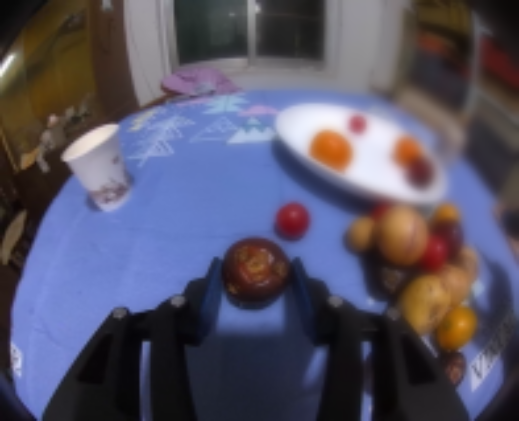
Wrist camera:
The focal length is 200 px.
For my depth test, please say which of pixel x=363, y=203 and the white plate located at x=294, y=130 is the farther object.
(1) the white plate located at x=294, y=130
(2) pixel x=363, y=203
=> 1
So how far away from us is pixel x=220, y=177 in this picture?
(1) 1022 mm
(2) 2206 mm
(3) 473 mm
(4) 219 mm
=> 4
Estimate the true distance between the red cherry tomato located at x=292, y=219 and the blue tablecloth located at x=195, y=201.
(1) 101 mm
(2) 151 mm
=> 1
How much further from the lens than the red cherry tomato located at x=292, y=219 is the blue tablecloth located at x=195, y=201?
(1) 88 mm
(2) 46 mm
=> 2
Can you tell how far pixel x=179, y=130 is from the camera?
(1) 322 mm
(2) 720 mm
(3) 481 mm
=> 1
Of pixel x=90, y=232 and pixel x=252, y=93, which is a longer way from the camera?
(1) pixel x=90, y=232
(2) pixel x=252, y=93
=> 2
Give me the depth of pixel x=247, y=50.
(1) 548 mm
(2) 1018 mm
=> 2
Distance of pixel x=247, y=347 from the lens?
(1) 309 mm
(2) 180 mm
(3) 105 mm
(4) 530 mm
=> 3
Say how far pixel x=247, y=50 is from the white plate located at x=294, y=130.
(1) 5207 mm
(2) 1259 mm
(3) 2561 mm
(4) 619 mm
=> 2
